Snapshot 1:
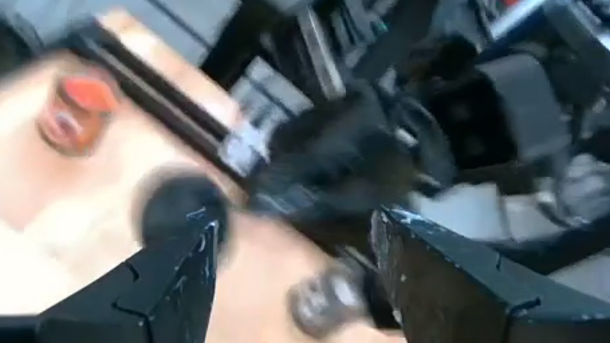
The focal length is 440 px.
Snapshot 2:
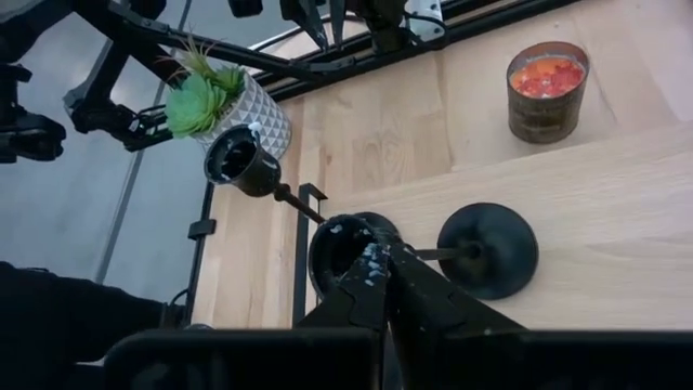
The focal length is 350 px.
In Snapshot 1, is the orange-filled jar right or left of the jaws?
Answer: left
